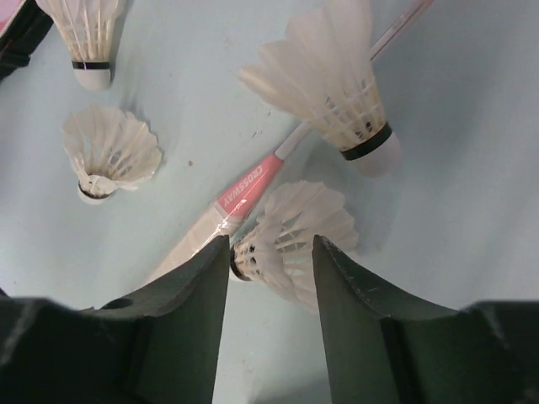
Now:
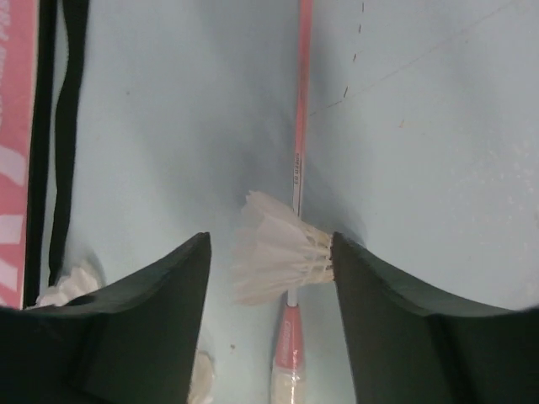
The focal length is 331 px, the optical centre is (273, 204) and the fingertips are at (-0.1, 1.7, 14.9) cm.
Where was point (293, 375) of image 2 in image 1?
[224, 219]
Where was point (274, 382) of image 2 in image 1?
[203, 213]
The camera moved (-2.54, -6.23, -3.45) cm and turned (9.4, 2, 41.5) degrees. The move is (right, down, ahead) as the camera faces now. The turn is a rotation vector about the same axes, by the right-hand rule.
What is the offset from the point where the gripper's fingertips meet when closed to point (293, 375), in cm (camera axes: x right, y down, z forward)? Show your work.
Same point in image 1: (224, 219)
Lens distortion: small
Corrected for the turn = (224, 219) rotated by (-9.4, -2, -41.5) degrees = (254, 304)
Shift in y = 304 - 375 = -71 px
Pixels from centre = 304 - 204 = 100 px
Depth = (focal length * move down - pixels from centre * move ahead) / shift = (331 * (-6.23) - 100 * (-3.45)) / (-71) = (-2062.13 - (-345)) / (-71) = -1717.13 / (-71) = 24.2 cm
Right of the camera ~ 1.5 cm
Down from the camera ~ 12.7 cm
Offset = (right, down, depth) - fingertips = (1.5, 12.7, 24.2) - (-0.1, 1.7, 14.9) = (1.6, 11.0, 9.3) cm
If I closed now, would that point be between the fingertips? no
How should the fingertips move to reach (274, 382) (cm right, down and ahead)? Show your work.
Same point in image 1: (203, 213)
Lens distortion: small
Corrected for the turn = (203, 213) rotated by (-9.4, -2, -41.5) degrees = (233, 314)
Shift in y = 314 - 382 = -68 px
Pixels from centre = 314 - 204 = 110 px
Depth = (focal length * move down - pixels from centre * move ahead) / shift = (331 * (-6.23) - 110 * (-3.45)) / (-68) = (-2062.13 - (-379.5)) / (-68) = -1682.63 / (-68) = 24.7 cm
Right of the camera ~ 0.1 cm
Down from the camera ~ 13.5 cm
Offset = (right, down, depth) - fingertips = (0.1, 13.5, 24.7) - (-0.1, 1.7, 14.9) = (0.2, 11.8, 9.8) cm
If I closed now, would that point be between the fingertips? no
